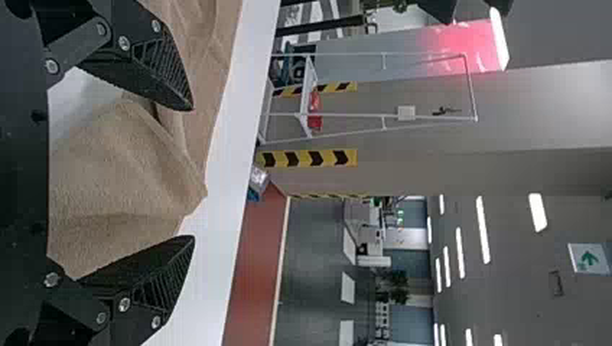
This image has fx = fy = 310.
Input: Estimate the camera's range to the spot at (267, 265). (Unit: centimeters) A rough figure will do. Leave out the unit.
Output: 278
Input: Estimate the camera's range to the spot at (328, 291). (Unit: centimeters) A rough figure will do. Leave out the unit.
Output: 503
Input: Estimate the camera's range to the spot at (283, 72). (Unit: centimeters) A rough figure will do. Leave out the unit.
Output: 276
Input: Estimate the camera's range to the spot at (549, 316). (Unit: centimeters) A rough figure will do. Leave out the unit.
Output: 343
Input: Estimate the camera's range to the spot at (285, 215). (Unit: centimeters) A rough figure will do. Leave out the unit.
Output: 323
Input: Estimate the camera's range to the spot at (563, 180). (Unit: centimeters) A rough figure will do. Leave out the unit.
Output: 228
